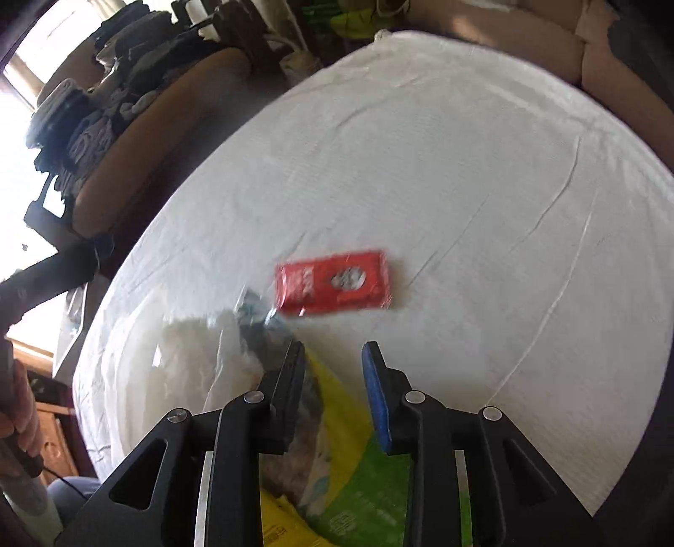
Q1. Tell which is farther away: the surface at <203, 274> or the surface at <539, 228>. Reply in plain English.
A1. Given the surface at <203, 274> and the surface at <539, 228>, the farther one from the lens is the surface at <203, 274>.

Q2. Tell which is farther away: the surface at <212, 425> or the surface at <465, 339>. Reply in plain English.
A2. Given the surface at <212, 425> and the surface at <465, 339>, the farther one from the lens is the surface at <465, 339>.

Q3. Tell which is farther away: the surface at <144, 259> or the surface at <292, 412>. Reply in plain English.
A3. Given the surface at <144, 259> and the surface at <292, 412>, the farther one from the lens is the surface at <144, 259>.

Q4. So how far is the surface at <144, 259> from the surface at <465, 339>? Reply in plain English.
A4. A string stretched from the surface at <144, 259> to the surface at <465, 339> would measure 323 millimetres.

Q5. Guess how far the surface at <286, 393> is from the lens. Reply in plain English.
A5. The scene depth at the surface at <286, 393> is 82 millimetres.

